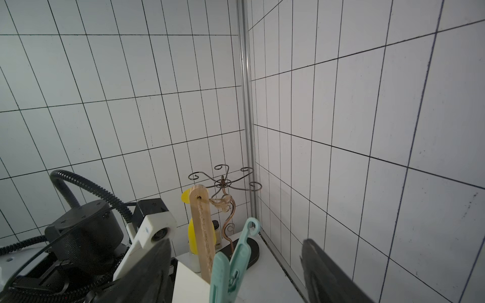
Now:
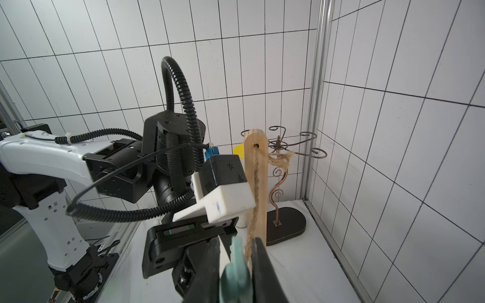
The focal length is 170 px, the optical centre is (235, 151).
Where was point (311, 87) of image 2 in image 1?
[245, 129]
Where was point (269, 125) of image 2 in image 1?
[214, 165]
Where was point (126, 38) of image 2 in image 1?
[54, 97]
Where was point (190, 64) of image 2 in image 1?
[130, 117]
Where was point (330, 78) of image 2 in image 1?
[257, 122]
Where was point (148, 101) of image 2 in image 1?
[82, 157]
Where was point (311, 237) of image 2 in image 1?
[265, 262]
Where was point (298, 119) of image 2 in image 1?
[239, 155]
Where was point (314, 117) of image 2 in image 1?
[251, 153]
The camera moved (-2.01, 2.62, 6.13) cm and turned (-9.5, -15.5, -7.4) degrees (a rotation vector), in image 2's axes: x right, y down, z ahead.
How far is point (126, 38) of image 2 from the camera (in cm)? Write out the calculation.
Match in image 1: (54, 97)
Lens distortion: small, but non-square pixels can throw off triangulation
Depth ≈ 50.5 cm
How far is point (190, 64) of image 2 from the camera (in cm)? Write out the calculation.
Match in image 1: (130, 117)
Lens distortion: small, but non-square pixels can throw off triangulation
Depth ≈ 54.7 cm
